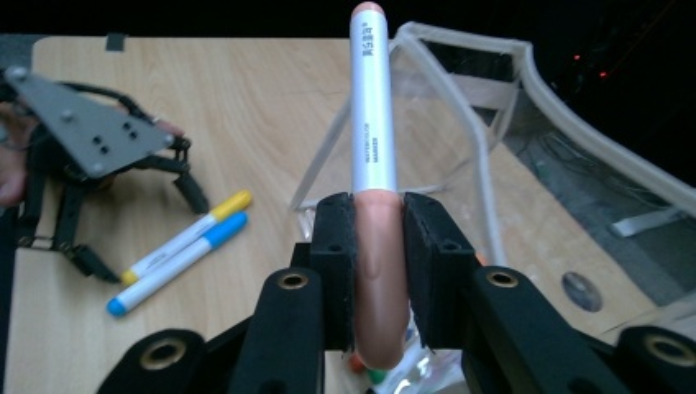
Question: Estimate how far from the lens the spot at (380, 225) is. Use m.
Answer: The camera is 0.095 m from the spot at (380, 225).

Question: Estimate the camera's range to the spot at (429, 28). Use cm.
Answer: Roughly 31.7 cm.

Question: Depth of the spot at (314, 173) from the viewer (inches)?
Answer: About 12.8 in from the camera.

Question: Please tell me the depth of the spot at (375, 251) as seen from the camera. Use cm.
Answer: Somewhere near 9.2 cm.

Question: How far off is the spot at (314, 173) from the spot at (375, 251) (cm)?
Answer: I get 23.8 cm.

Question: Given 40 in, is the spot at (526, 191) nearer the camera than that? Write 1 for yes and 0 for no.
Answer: 1

